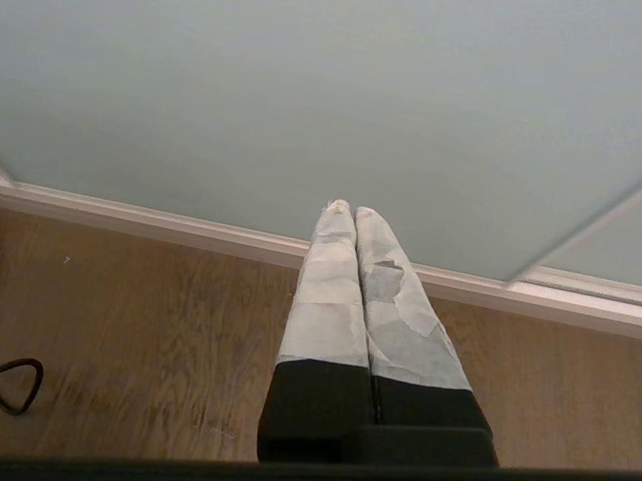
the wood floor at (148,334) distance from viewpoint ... 65.0 cm.
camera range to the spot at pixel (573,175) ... 42.5 cm.
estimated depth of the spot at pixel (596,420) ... 66.9 cm.
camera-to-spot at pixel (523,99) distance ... 35.3 cm.
